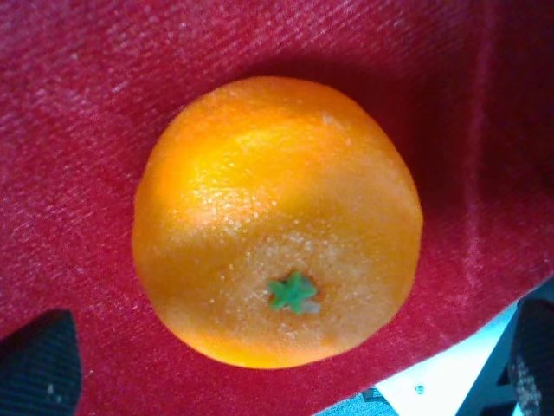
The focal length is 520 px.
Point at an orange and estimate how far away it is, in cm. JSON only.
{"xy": [278, 225], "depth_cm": 10.8}
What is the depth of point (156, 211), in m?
0.114
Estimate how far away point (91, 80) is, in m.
0.140
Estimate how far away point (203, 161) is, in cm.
10.8
